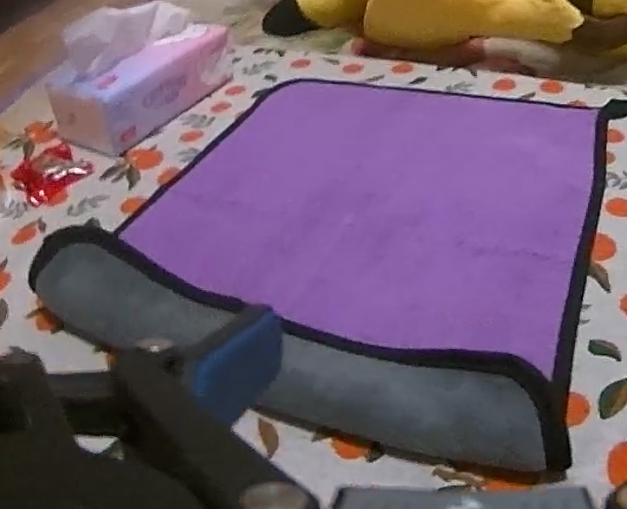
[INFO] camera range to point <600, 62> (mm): 596
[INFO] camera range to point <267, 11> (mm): 834
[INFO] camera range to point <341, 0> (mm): 740
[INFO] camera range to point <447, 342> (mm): 322
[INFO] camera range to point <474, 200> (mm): 407
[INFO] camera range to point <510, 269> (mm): 354
